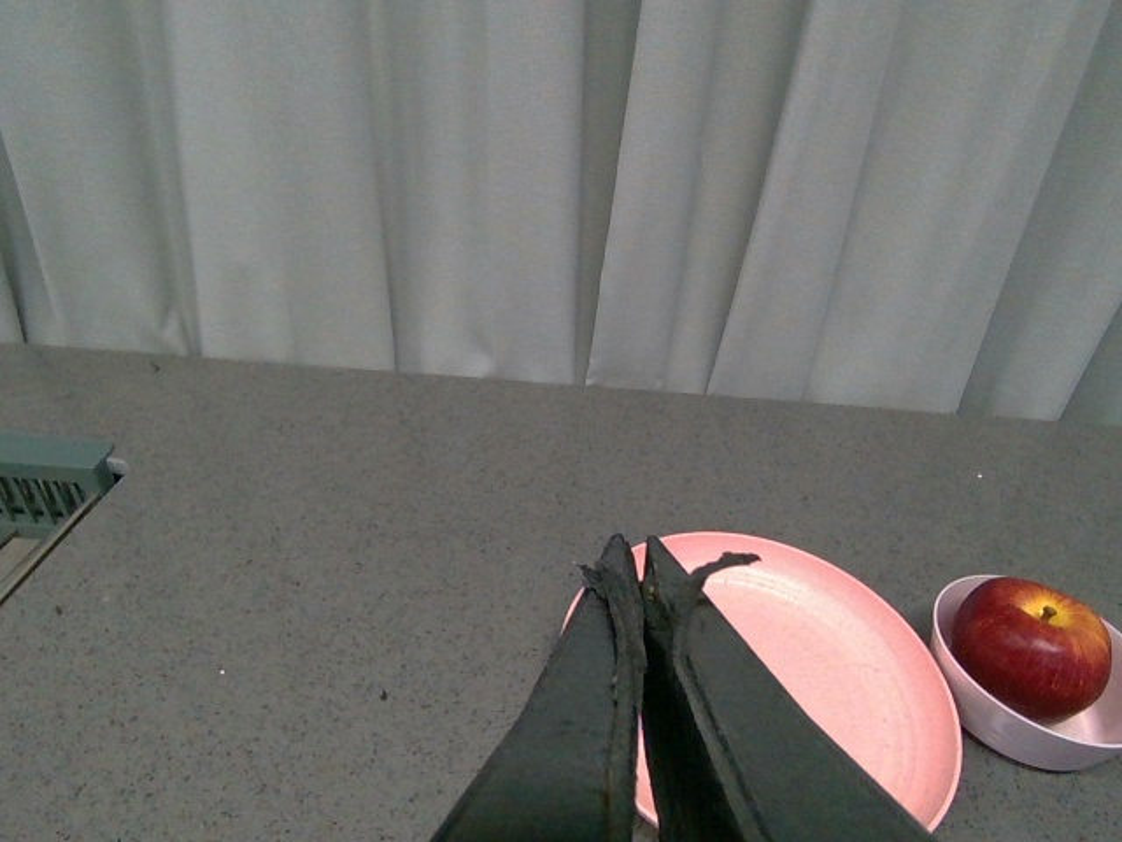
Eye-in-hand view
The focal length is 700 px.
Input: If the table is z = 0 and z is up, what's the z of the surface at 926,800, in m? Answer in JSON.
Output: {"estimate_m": 0.020}
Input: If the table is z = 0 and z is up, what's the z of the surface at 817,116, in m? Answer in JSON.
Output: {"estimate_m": 0.277}
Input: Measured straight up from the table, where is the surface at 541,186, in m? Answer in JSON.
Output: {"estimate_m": 0.200}
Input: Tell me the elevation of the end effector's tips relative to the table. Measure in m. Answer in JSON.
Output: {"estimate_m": 0.290}
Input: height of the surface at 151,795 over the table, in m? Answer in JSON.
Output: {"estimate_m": 0.000}
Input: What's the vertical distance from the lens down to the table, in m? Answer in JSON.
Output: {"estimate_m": 0.360}
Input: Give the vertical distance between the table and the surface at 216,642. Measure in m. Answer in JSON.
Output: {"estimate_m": 0.000}
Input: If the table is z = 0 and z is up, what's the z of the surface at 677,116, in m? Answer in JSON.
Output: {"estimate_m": 0.267}
